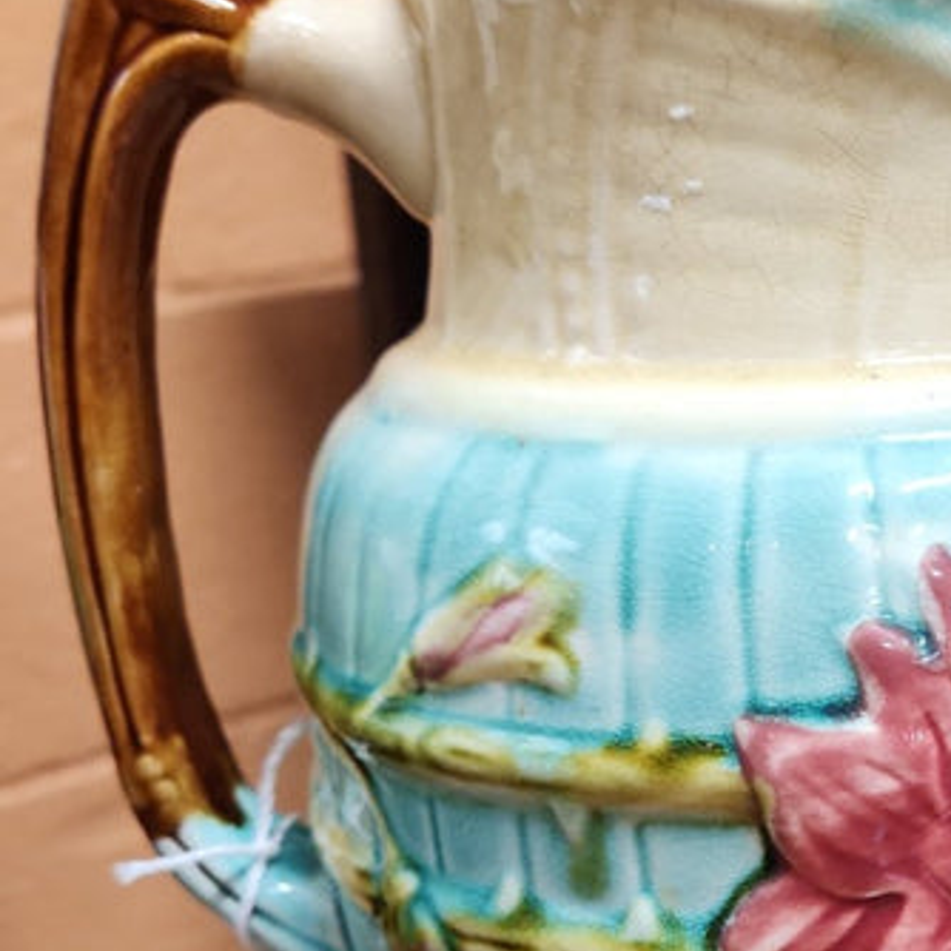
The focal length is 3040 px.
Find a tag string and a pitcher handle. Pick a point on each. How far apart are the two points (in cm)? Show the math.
Tag string: at (237, 849), depth ≈ 40.0 cm
Pitcher handle: at (115, 425), depth ≈ 39.5 cm
Difference across the image ≈ 5.7 cm
Depth difference = 40.0 - 39.5 = 0.5 cm
Total distance = sqrt(difference across the image^2 + depth difference^2) = sqrt(5.7^2 + 0.5^2) = 5.7 cm
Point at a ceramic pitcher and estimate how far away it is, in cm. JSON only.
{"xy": [798, 616], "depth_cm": 33.2}
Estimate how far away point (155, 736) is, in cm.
40.6
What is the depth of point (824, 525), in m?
0.33
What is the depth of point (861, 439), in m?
0.34
